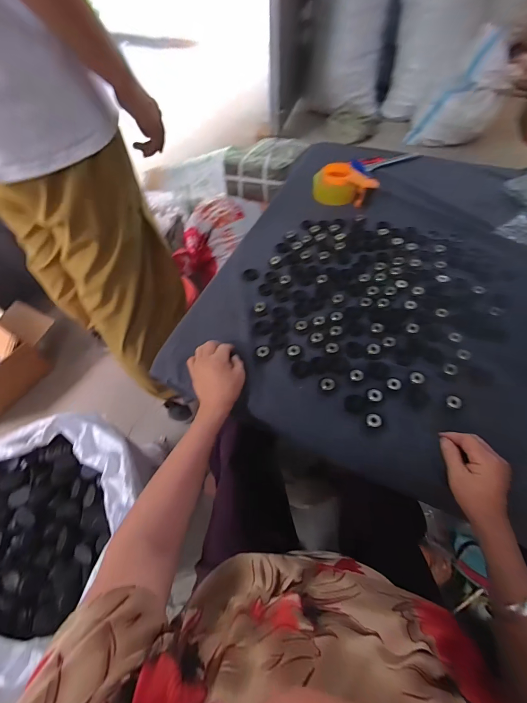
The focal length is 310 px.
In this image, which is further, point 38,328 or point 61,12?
point 38,328

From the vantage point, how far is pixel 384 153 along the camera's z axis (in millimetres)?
931

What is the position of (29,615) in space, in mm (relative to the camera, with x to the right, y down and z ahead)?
(-333, 374, 443)

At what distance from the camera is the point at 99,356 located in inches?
46.19

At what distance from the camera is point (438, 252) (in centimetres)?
69.6

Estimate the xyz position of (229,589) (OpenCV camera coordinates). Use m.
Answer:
(-0.032, 0.225, 0.295)

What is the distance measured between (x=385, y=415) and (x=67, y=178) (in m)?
0.625

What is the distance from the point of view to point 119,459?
1.648 feet

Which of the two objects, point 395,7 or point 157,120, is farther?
point 395,7

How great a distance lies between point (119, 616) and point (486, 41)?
2.601 metres

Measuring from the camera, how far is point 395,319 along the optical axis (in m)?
0.594

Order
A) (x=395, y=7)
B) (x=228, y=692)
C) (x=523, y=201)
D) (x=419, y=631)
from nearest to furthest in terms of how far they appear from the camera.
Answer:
(x=228, y=692)
(x=419, y=631)
(x=523, y=201)
(x=395, y=7)

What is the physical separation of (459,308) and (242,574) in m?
0.694

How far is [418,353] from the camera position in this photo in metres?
0.566

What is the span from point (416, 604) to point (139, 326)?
2.231 feet

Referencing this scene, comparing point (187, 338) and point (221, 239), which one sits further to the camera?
point (221, 239)

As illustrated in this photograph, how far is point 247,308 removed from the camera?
0.622 meters

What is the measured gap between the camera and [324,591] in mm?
296

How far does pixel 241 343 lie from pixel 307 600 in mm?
392

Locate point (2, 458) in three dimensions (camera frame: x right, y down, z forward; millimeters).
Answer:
(-418, 171, 501)

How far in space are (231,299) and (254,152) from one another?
79.2cm

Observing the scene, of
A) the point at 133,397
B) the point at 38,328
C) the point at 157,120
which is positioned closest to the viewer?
the point at 157,120

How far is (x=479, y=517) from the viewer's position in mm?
383
